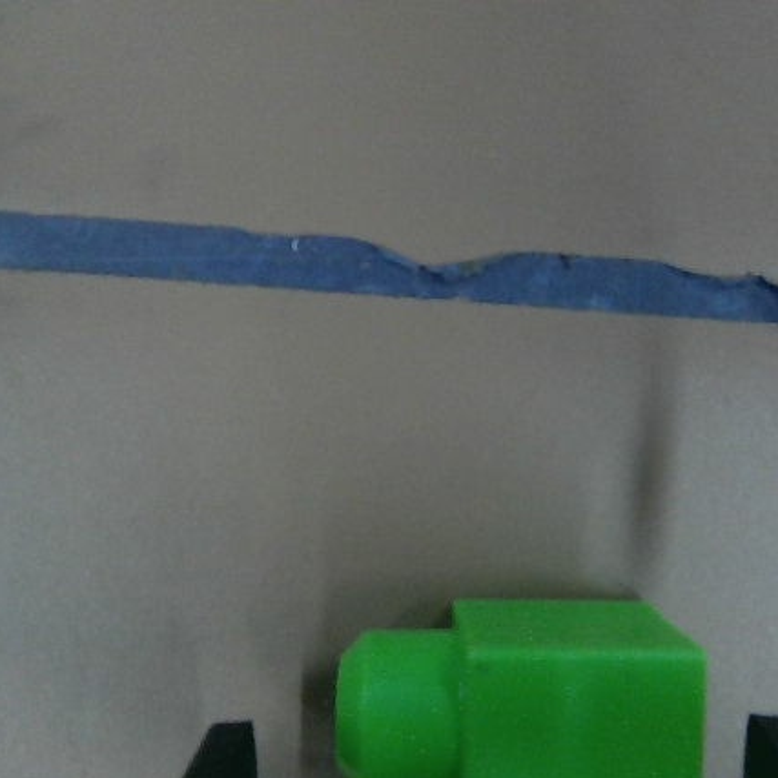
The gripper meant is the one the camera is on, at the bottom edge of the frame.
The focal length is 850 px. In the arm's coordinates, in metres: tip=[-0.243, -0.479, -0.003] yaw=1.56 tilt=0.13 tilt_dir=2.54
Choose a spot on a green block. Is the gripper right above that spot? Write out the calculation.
Green block: pixel (542, 724)
Spot straight below the gripper: (496, 742)
Offset right in the image ≈ 0.003 m
Offset up in the image ≈ 0.015 m
Image right, in the arm's axes = (cos(yaw), sin(yaw)) = (cos(1.56), sin(1.56)) = (0.011, 1.000)
Image up, in the arm's axes = (-sin(yaw), cos(yaw)) = (-1.000, 0.011)
Move = offset right × image right + offset up × image up = 0.003 × (0.011, 1.000) + 0.015 × (-1.000, 0.011) = (-0.015, 0.003) m
Target = tip + move = (-0.243, -0.479) + (-0.015, 0.003) = (-0.258, -0.476) m
Distance to move = √((-0.015)² + 0.003²) = 0.015 m
Lined up (within 0.02 m)? 0.015 < 0.02, so yes
